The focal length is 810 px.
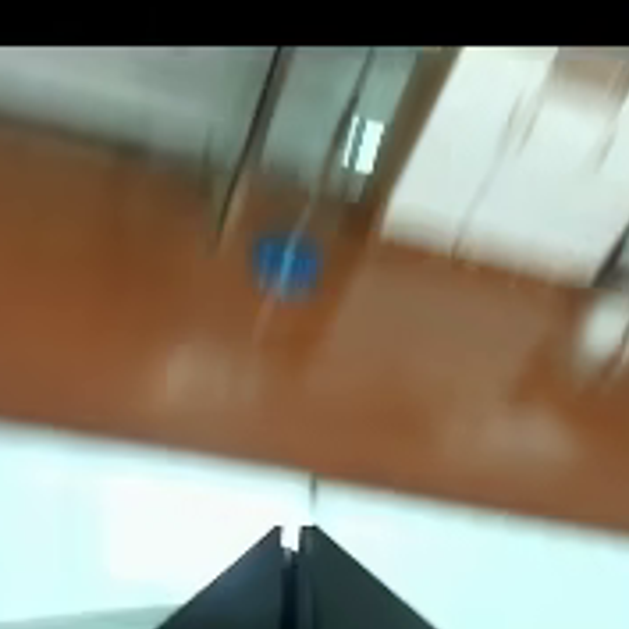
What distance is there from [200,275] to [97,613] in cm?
56.2

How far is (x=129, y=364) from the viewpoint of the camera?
3.163 ft

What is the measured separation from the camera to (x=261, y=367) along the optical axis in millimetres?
1047

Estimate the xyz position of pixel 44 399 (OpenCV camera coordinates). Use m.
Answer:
(-0.293, 0.092, 0.869)

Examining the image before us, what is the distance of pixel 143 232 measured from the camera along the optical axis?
46.69 inches

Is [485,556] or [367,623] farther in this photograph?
[485,556]

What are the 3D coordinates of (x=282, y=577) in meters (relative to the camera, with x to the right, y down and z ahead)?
(-0.007, 0.054, 0.164)

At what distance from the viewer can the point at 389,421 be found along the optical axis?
1059mm

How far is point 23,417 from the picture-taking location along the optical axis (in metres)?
0.839

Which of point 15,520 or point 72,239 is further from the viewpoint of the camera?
point 72,239

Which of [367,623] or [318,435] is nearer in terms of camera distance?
[367,623]

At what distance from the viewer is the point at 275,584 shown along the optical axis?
0.504 ft

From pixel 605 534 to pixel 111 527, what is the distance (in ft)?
2.103

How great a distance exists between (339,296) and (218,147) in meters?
0.407

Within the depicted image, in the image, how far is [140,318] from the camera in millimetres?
1038

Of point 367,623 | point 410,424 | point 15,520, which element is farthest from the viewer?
point 410,424

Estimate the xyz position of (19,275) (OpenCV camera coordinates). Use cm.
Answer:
(-36.8, -4.9, 101.3)

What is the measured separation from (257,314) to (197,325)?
10.3 centimetres

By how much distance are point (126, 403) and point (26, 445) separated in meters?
0.133

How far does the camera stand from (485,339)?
1309mm

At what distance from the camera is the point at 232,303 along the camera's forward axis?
1134 millimetres

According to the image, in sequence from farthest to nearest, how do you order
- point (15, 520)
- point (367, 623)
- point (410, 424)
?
point (410, 424)
point (15, 520)
point (367, 623)

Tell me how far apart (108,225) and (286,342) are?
310 mm
